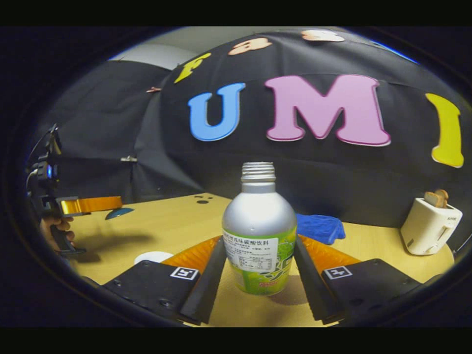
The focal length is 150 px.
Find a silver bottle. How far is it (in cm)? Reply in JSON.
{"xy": [259, 228], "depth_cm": 10.4}
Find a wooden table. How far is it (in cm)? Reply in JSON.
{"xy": [175, 223], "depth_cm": 38.7}
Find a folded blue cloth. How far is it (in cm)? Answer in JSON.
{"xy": [320, 227], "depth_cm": 40.1}
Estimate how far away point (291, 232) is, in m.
0.114
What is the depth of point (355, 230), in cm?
38.5
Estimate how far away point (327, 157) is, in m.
0.399
